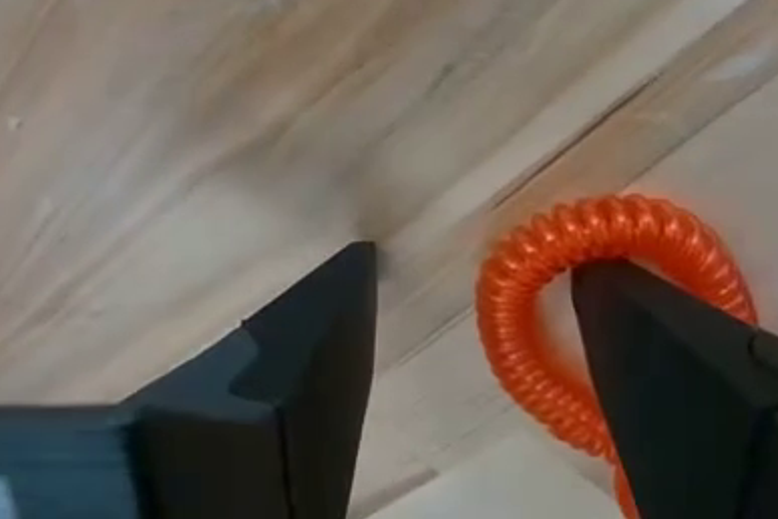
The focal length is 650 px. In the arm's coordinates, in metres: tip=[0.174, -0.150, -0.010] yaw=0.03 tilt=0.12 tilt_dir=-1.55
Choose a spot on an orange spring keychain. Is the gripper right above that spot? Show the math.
Orange spring keychain: pixel (634, 228)
Where the gripper would land: (491, 279)
Error right in the picture: about 0.021 m
Error up in the picture: about 0.011 m
Picture right, in the arm's axes = (cos(yaw), sin(yaw)) = (cos(0.03), sin(0.03)) = (1.000, 0.030)
Picture up, in the arm's axes = (-sin(yaw), cos(yaw)) = (-0.030, 1.000)
Move = error right * picture right + error up * picture up = 0.021 * (1.000, 0.030) + 0.011 * (-0.030, 1.000) = (0.021, 0.012) m
New position = tip + move = (0.174, -0.150) + (0.021, 0.012) = (0.195, -0.138) m
Distance to move = sqrt(0.021^2 + 0.012^2) = 0.024 m
Lined up (within 0.02 m)? 0.024 >= 0.02, so no
